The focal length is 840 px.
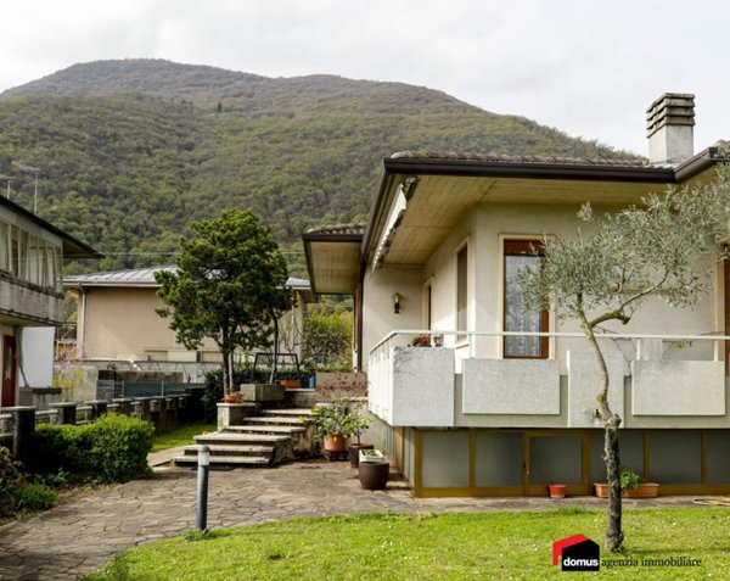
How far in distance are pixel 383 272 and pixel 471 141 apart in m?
50.7

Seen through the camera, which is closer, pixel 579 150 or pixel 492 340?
pixel 492 340

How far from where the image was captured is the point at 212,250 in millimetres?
23391

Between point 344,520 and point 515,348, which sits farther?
point 515,348

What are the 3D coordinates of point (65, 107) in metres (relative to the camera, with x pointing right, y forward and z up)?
(-25.24, 70.38, 15.36)

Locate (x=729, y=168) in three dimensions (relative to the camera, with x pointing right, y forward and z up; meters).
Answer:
(3.85, 8.84, 1.29)

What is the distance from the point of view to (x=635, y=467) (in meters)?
12.0

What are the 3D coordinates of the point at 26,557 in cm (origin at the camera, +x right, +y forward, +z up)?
(-350, 864, -275)

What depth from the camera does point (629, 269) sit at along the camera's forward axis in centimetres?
932

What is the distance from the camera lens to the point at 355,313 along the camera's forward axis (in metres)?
23.5

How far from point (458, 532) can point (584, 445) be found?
358cm

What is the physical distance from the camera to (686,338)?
11.5m

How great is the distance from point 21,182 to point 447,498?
154 feet

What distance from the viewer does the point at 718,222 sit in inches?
358

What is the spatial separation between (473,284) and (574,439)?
2.64 metres

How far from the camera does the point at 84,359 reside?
33812mm

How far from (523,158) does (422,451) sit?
4239 mm

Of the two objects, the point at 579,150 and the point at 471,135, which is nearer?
the point at 579,150

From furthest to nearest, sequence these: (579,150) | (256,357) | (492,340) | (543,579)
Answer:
1. (579,150)
2. (256,357)
3. (492,340)
4. (543,579)

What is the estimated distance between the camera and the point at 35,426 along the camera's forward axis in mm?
14188

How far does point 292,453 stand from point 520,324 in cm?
618

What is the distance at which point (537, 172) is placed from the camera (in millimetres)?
10859

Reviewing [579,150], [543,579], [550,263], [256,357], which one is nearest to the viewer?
[543,579]
